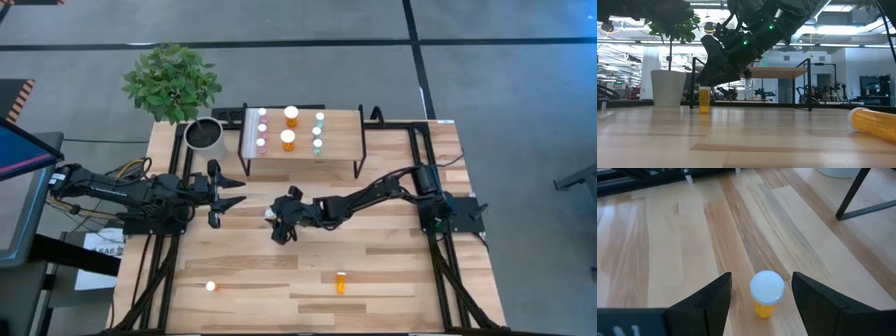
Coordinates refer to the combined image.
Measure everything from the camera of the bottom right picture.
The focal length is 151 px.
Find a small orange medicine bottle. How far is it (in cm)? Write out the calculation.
Location: (767, 291)
Opposite edges: (751, 294), (783, 294)
Span in the image = 783 - 751 = 32 px
Actual span ≈ 2.3 cm
Depth = focal length * actual span / span in the image = 151 * 2.3 / 32 = 10.9 cm
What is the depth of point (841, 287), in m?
0.174
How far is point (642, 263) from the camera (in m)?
0.204
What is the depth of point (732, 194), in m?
0.290
